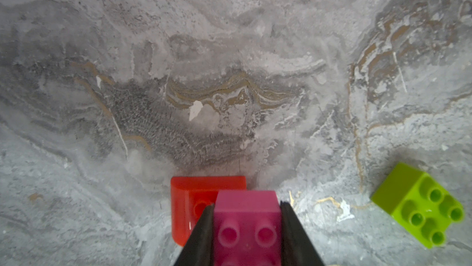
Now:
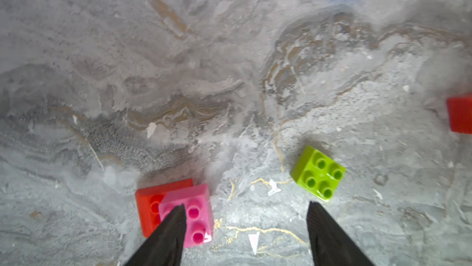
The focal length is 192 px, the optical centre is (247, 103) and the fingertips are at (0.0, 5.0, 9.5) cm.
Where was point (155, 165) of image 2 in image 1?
[195, 157]
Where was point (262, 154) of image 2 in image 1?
[337, 166]
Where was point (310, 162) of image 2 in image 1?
[416, 189]
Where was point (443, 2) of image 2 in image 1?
out of view
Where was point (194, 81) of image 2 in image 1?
[261, 53]
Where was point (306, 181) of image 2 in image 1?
[410, 215]
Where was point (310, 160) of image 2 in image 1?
[416, 186]
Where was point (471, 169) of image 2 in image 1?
out of view
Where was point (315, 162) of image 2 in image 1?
[425, 190]
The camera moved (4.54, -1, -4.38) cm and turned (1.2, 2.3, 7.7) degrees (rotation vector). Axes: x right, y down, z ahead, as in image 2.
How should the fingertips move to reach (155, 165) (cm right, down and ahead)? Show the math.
Same point in image 1: (195, 157)
Lens distortion: small
With the camera's turn undone = (195, 157) rotated by (-1.2, -2.3, -7.7) degrees = (194, 169)
Disparity in x = 194 − 155 = 39 px
Pixels from centre = 194 − 247 = -53 px
Depth = (focal length × move right − pixels from centre × move ahead) ÷ disparity = (192 × 4.54 − (-53) × (-4.38)) ÷ 39 = (871.68 − 232.14) ÷ 39 = 639.54 ÷ 39 = 16.4 cm
Right of the camera ≈ -7.8 cm
Down from the camera ≈ 4.9 cm
Offset = (right, down, depth) − fingertips = (-7.8, 4.9, 16.4) − (0.0, 5.0, 9.5) = (-7.8, -0.1, 6.9) cm
Between the fingers? no
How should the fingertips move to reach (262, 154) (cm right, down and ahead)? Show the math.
Same point in image 1: (337, 166)
Lens distortion: small
With the camera's turn undone = (337, 166) rotated by (-1.2, -2.3, -7.7) degrees = (336, 157)
Disparity in x = 336 − 262 = 74 px
Pixels from centre = 336 − 247 = 89 px
Depth = (focal length × move right − pixels from centre × move ahead) ÷ disparity = (192 × 4.54 − 89 × (-4.38)) ÷ 74 = (871.68 − (-389.82)) ÷ 74 = 1261.5 ÷ 74 = 17.0 cm
Right of the camera ≈ 1.4 cm
Down from the camera ≈ 4.3 cm
Offset = (right, down, depth) − fingertips = (1.4, 4.3, 17.0) − (0.0, 5.0, 9.5) = (1.4, -0.7, 7.5) cm
Between the fingers? no
